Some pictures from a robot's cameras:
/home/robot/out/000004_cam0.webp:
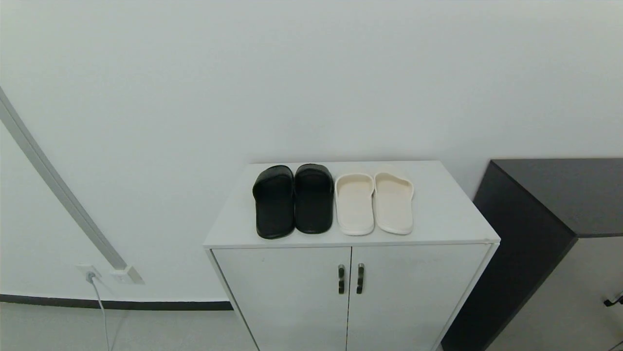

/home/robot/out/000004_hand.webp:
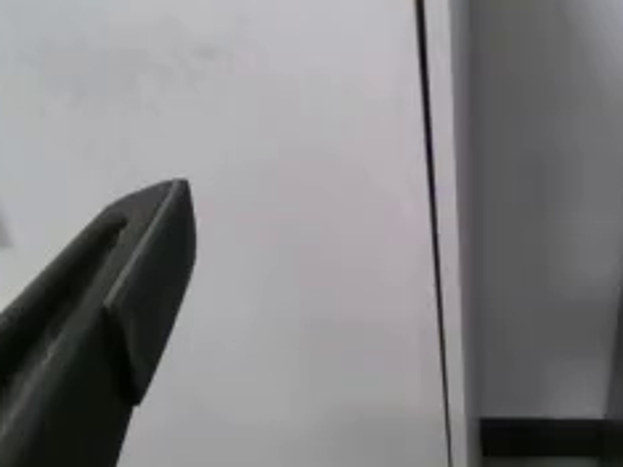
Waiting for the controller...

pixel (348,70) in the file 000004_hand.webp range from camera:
43.6 centimetres
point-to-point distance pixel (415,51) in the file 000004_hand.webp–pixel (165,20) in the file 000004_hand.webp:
11.9 centimetres
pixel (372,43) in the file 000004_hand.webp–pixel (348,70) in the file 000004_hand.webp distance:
1.9 centimetres
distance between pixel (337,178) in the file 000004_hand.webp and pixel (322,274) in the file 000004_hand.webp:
7.4 centimetres
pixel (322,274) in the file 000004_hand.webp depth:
53.0 centimetres
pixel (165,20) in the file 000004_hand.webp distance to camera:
43.3 centimetres
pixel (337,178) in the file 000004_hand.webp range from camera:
48.1 centimetres
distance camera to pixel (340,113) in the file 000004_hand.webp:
45.3 centimetres
